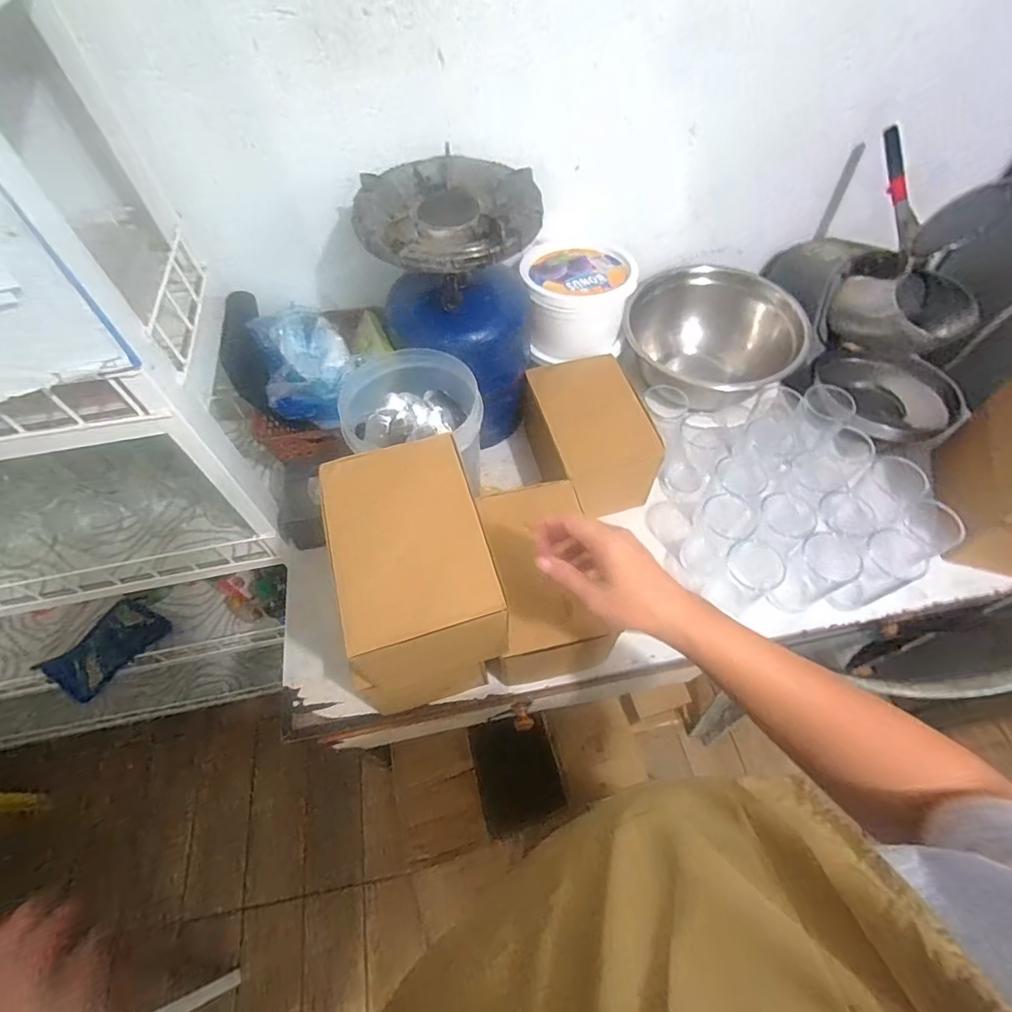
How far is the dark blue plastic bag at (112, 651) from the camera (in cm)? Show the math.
Opposite edges: (59, 688), (156, 611)
True size ≈ 24.0 cm
Size in pixels = √((156 - 59)² + (688 - 611)²) = 124 px
Focal length ≈ 500 px
Distance = focal length · true size / size in pixels = 500 · 24.0 / 124 = 96.8 cm
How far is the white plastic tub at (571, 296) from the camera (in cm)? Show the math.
Opposite edges: (562, 241), (562, 362)
True size ≈ 19.2 cm
Size in pixels = 362 - 241 = 121 px
Distance = focal length · true size / size in pixels = 500 · 19.2 / 121 = 79.3 cm
